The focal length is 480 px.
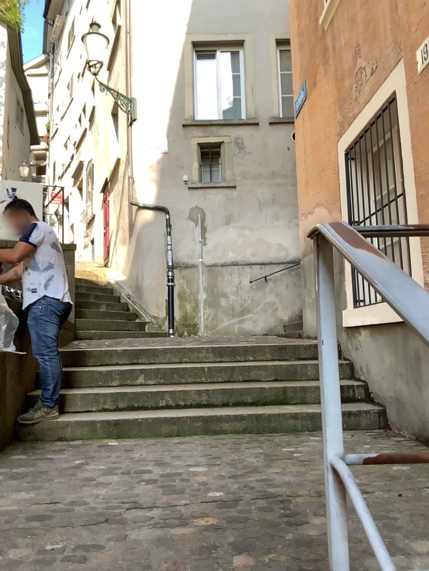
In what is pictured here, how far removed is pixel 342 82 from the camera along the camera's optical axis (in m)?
4.28

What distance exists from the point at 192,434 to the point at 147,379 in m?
0.91

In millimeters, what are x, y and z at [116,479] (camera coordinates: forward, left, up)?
(2371, 493, -975)

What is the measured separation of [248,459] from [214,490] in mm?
541

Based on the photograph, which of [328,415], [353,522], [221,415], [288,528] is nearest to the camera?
[328,415]

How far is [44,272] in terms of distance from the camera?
11.3 feet

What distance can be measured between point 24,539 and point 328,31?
4746mm

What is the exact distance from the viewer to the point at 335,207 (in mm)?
4711

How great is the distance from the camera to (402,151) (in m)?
3.08

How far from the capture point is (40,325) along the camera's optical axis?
3.42 meters

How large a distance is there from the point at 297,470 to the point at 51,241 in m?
2.31

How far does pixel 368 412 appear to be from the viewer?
3.57 m

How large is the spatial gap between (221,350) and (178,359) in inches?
16.1

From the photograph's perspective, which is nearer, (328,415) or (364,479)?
(328,415)

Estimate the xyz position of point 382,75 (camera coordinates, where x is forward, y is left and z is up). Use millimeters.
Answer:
(3432, -1200, 1500)

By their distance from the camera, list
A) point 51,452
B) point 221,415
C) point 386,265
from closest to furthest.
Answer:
point 386,265 → point 51,452 → point 221,415

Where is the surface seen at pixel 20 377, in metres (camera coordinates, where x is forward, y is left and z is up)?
(3.35, 1.37, -0.66)

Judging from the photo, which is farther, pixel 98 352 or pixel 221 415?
pixel 98 352

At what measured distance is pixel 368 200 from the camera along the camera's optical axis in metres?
4.12

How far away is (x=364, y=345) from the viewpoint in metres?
3.82

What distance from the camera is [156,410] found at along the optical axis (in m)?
3.67

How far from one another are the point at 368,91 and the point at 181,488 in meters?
3.14
